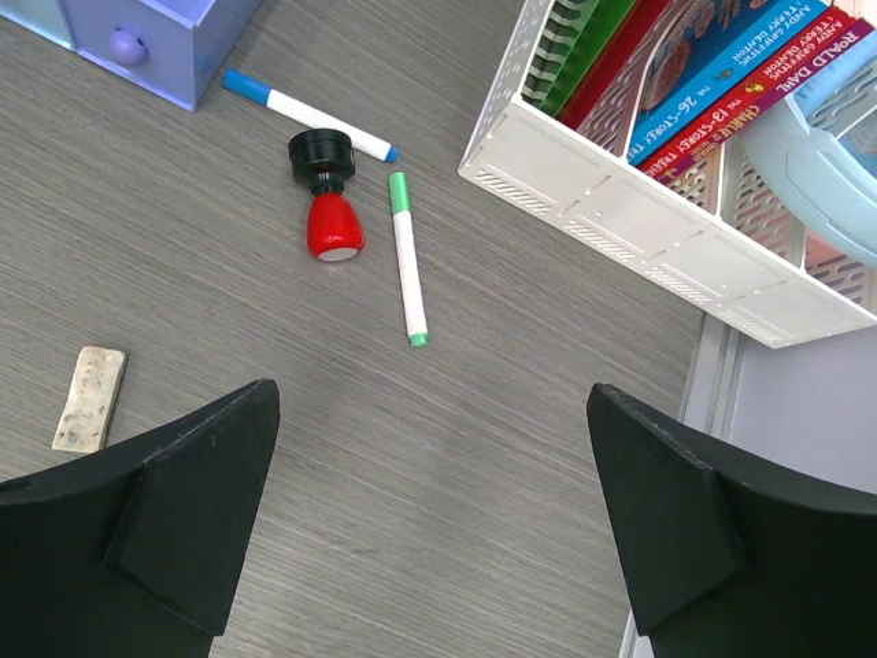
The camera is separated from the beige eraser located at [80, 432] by 26.8 centimeters.
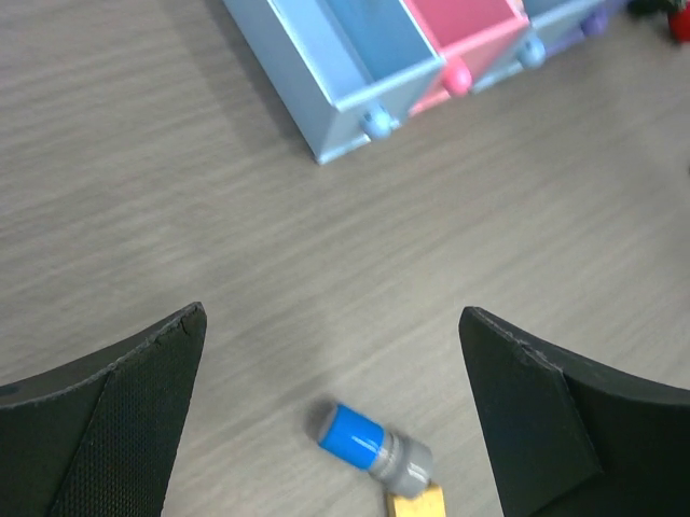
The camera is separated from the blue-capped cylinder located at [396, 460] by 24.0 centimeters.
